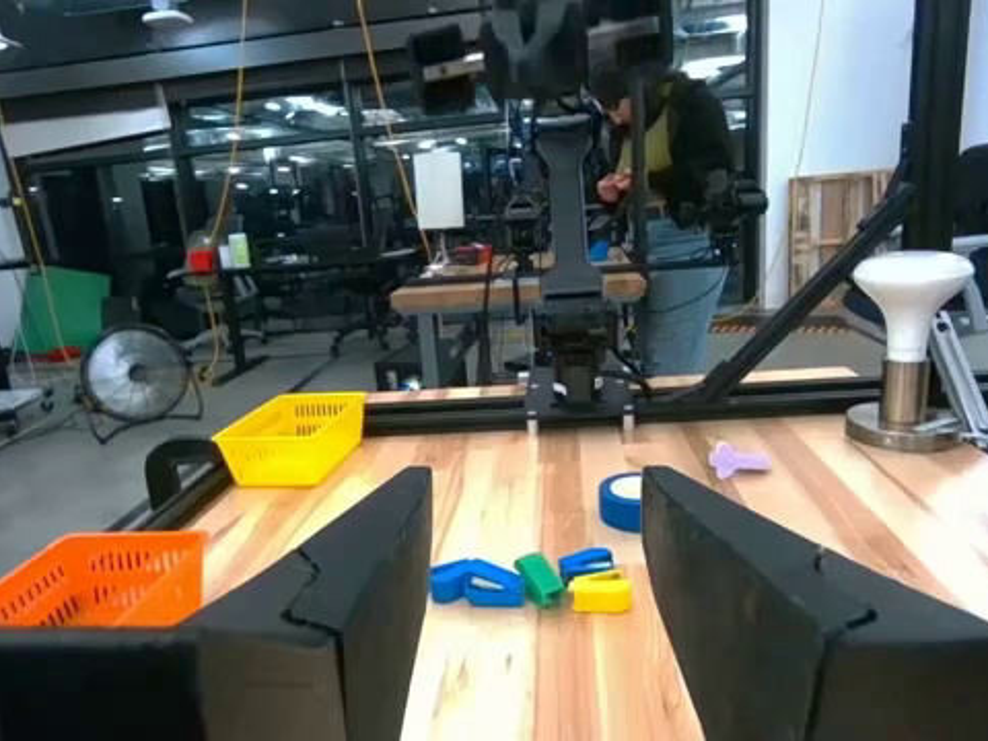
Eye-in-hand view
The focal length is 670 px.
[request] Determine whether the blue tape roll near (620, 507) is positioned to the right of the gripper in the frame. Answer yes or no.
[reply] Yes.
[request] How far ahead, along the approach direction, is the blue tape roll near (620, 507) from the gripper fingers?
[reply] Counting only the direction the gripper points, the blue tape roll near (620, 507) is ahead of the jaw tips by 0.364 meters.
